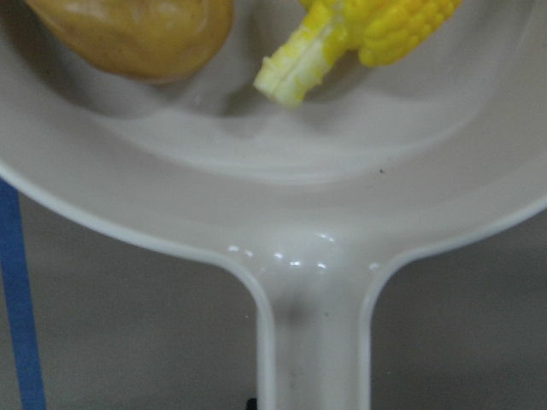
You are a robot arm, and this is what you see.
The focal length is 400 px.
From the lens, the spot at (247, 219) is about 13.6 cm away.
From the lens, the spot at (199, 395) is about 18.6 cm away.
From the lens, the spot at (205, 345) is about 18.0 cm away.
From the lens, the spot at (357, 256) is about 12.6 cm away.
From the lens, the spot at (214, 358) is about 18.2 cm away.
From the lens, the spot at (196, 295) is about 17.4 cm away.
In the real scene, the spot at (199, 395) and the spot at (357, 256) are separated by 11.3 cm, point to point.
